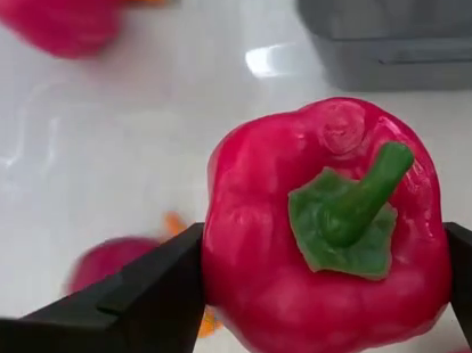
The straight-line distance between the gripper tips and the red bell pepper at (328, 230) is 1.1 in.
